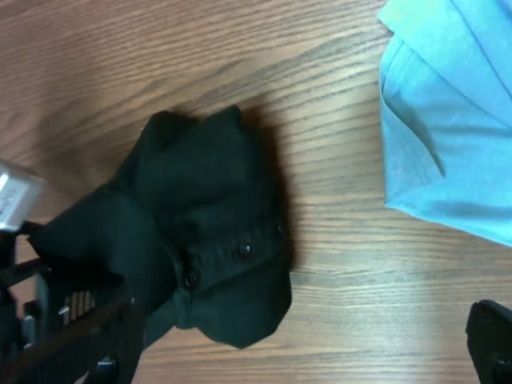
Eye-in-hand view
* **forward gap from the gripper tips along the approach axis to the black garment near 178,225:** 6 in
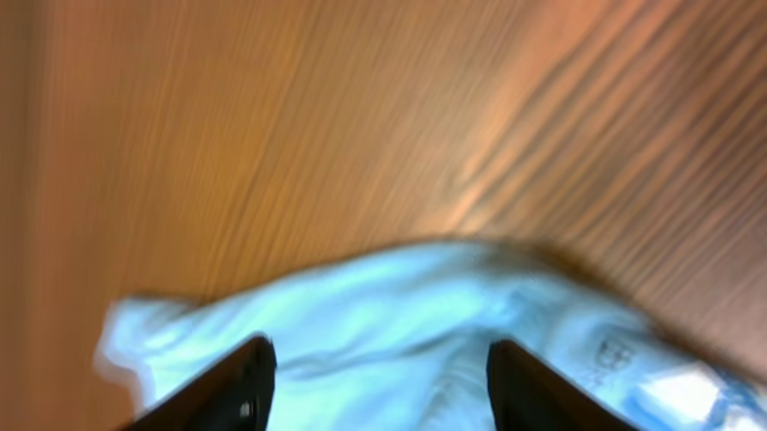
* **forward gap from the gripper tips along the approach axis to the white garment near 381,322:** 5 in
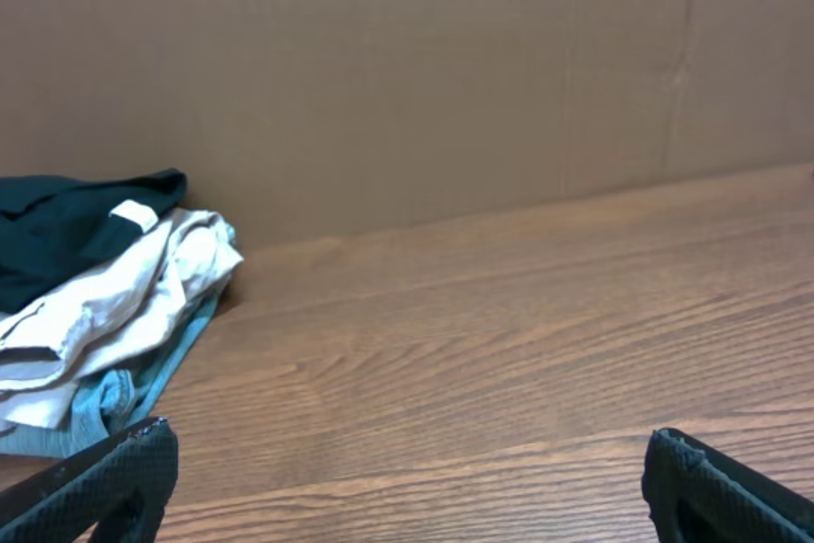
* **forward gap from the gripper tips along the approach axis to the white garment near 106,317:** 9 in
